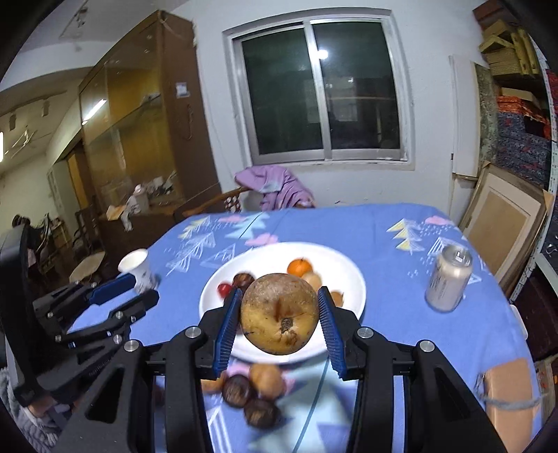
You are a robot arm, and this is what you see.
<question>Is it more than 0.07m from the camera to the spot at pixel column 279, row 312? Yes or no?</question>
<answer>Yes</answer>
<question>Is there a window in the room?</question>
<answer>Yes, there is a large window in the back wall.</answer>
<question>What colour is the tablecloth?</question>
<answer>Mostly blue</answer>
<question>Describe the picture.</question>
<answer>A black gripper holds a round brownish item above a table with a patterned cloth, a white plate of fruit and a metal can, in a cluttered room.</answer>
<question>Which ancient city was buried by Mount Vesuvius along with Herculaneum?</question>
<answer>Pompeii</answer>
<question>Does the spot at column 118, row 187 or the silver can at pixel column 448, row 282 sit farther from the camera?</question>
<answer>The spot at column 118, row 187</answer>
